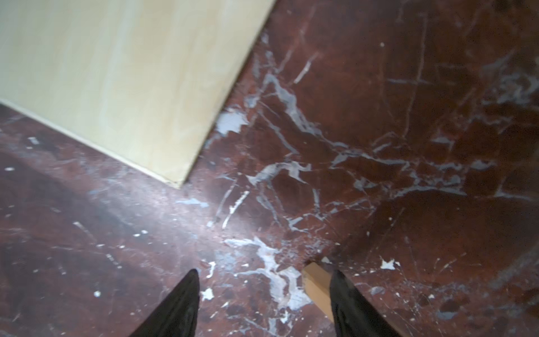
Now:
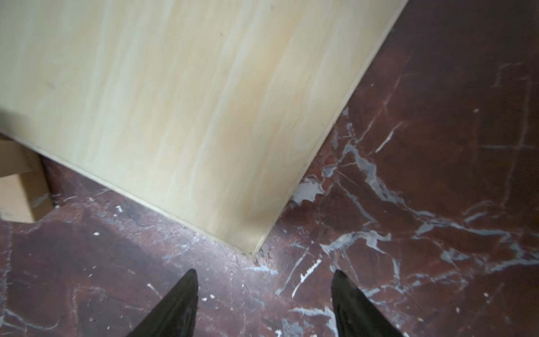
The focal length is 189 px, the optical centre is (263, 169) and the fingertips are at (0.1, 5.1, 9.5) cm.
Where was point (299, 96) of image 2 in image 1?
[211, 13]
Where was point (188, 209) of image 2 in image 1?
[103, 133]
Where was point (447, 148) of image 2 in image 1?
[358, 81]
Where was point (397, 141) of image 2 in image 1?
[313, 72]
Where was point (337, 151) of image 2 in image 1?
[259, 81]
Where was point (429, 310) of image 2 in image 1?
[345, 235]
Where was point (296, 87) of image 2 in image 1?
[208, 4]
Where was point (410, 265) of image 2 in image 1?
[328, 194]
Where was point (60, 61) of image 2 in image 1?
out of view
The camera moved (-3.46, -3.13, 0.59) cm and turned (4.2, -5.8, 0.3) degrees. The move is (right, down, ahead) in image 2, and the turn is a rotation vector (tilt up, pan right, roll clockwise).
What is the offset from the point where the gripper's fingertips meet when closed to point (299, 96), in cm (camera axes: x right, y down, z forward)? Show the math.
Match in image 1: (211, 13)
Lens distortion: small
Corrected for the turn = (211, 13) rotated by (-4.2, 5.8, -0.3) degrees = (233, 38)
Parallax in x = 233 - 299 = -66 px
Pixels from centre = 233 - 263 = -30 px
Depth = (focal length × move right - pixels from centre × move ahead) / parallax = (189 × (-3.46) - (-30) × 0.59) / (-66) = (-653.94 - (-17.7)) / (-66) = -636.24 / (-66) = 9.6 cm
Right of the camera ≈ 1.8 cm
Down from the camera ≈ -3.5 cm
From the fingertips = (right, down, depth) - fingertips = (1.8, -3.5, 9.6) - (0.1, 5.1, 9.5) = (1.7, -8.6, 0.1) cm
Would the fingertips close on that exact spot? no
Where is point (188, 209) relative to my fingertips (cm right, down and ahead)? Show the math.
Match in image 1: (103, 133)
Lens distortion: small, but non-square pixels can throw off triangulation
Depth ≈ 11.0 cm
Right of the camera ≈ -4.4 cm
Down from the camera ≈ 2.1 cm
From the fingertips = (right, down, depth) - fingertips = (-4.4, 2.1, 11.0) - (0.1, 5.1, 9.5) = (-4.5, -3.0, 1.5) cm
Would the fingertips close on that exact spot? no
